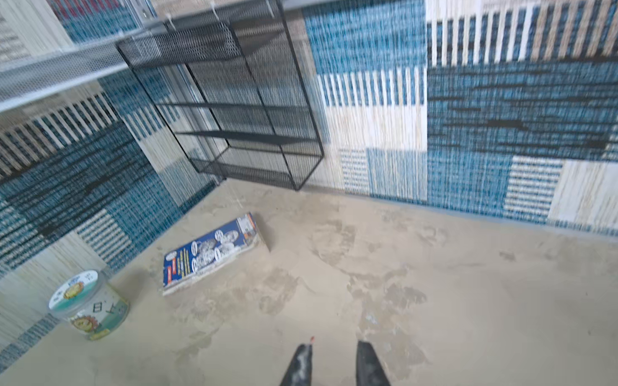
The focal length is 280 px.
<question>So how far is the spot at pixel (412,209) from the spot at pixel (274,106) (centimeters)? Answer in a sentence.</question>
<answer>In the real scene, the spot at pixel (412,209) and the spot at pixel (274,106) are separated by 37.2 cm, point to point.</answer>
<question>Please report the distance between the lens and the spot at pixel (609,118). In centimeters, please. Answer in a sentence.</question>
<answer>Relative to the camera, the spot at pixel (609,118) sits at a depth of 35.1 cm.</answer>
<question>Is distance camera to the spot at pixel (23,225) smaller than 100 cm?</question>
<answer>Yes</answer>
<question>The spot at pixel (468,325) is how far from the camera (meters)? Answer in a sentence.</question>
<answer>The spot at pixel (468,325) appears at a camera distance of 0.364 m.</answer>
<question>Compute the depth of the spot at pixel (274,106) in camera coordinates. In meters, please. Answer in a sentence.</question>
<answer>The spot at pixel (274,106) is at a depth of 0.655 m.</answer>
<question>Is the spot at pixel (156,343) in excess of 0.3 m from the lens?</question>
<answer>Yes</answer>
